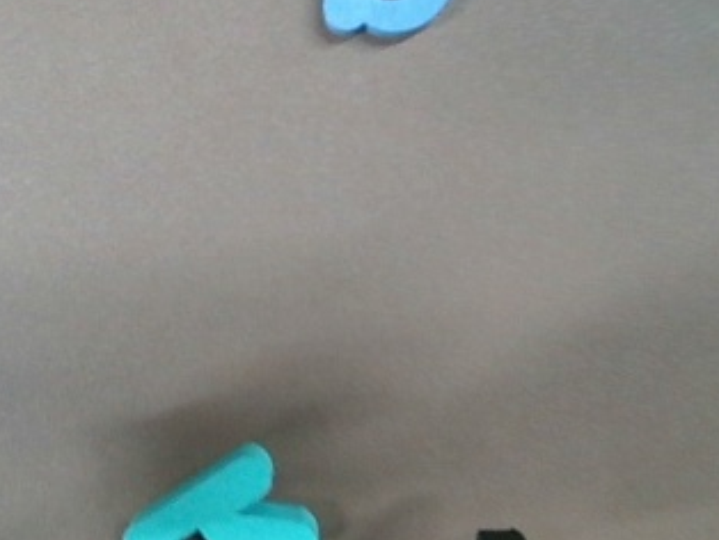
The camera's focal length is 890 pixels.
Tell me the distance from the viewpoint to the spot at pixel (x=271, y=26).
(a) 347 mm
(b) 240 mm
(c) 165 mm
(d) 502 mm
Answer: c
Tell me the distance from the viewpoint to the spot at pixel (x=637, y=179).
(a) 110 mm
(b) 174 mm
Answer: b
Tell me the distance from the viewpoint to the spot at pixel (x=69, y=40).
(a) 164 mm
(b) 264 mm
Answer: a
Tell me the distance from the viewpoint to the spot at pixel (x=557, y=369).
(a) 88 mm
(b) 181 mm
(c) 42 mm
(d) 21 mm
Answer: b
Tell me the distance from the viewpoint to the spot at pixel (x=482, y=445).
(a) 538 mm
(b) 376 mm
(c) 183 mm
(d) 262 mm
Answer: c
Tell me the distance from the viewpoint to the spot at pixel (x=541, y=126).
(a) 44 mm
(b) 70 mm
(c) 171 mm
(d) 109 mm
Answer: c
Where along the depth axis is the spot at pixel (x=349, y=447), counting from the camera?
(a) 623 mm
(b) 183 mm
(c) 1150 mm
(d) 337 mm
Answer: b
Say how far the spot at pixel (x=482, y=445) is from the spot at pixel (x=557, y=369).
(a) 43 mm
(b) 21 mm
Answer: b
